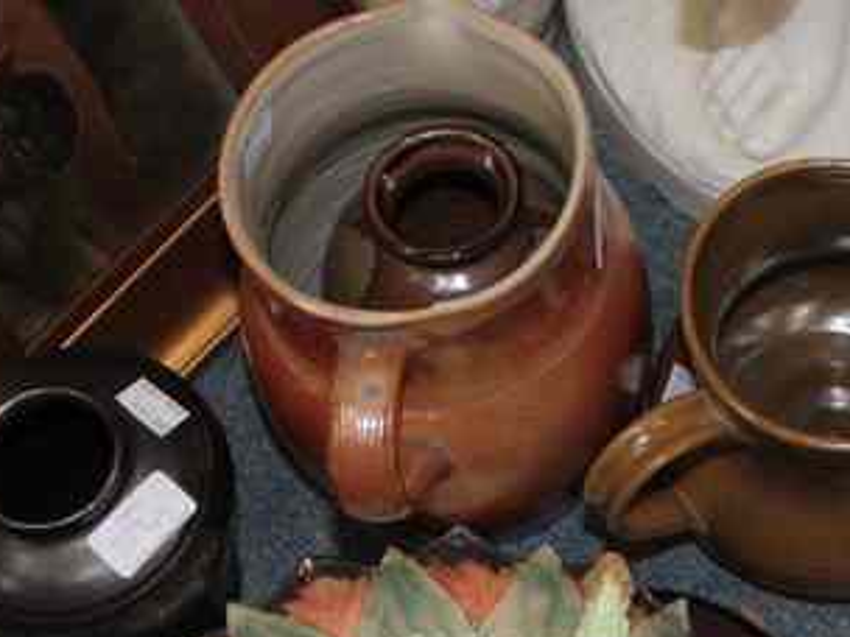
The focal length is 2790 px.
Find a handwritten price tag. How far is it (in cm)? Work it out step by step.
Location: (141, 523)
Opposite edges: (104, 562), (180, 487)
Size in the image = sqrt((180 - 104)**2 + (562 - 487)**2) = 107 px
True size ~ 4.7 cm
Depth = focal length * true size / size in the image = 2790 * 4.7 / 107 = 122.6 cm
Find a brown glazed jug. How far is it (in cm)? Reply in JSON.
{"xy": [834, 386], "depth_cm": 129.4}
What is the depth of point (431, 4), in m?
1.20
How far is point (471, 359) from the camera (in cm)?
116.3
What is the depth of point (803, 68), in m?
1.38
